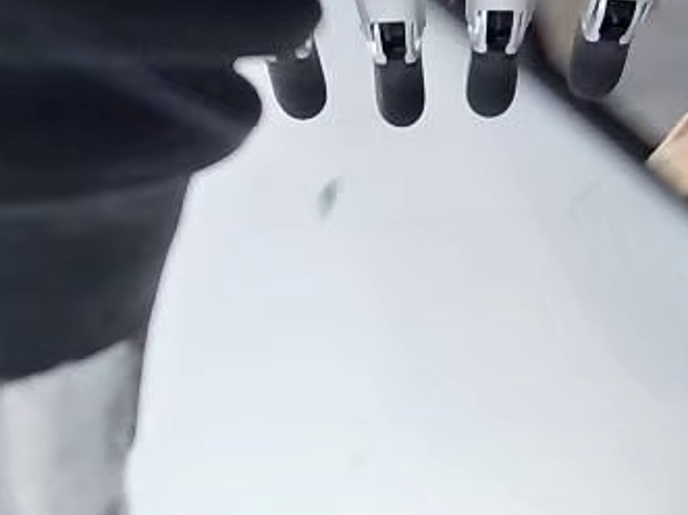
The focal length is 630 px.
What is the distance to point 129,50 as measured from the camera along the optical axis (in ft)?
0.186

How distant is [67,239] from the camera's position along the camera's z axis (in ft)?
0.215

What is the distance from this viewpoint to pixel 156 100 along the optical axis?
0.062 meters

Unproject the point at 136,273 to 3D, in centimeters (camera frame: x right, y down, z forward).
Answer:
(-2.3, 0.2, 7.3)

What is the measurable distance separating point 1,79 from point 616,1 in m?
0.129

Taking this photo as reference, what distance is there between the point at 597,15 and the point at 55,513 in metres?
0.144

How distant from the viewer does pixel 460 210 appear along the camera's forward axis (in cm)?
65.1

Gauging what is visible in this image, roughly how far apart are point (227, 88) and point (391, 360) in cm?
57.3

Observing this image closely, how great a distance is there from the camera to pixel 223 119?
0.222 ft

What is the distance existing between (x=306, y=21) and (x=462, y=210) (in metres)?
0.600

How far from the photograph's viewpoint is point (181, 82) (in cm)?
6.3

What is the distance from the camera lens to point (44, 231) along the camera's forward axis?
0.064 meters

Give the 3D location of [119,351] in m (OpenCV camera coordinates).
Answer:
(-0.026, 0.011, 0.076)

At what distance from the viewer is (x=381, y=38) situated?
0.559ft

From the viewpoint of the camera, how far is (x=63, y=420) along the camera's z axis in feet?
0.244

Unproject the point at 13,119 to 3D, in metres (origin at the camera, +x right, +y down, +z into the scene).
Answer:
(-0.029, -0.012, 0.057)

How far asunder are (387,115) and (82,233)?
0.491 feet

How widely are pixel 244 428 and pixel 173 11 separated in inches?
23.57
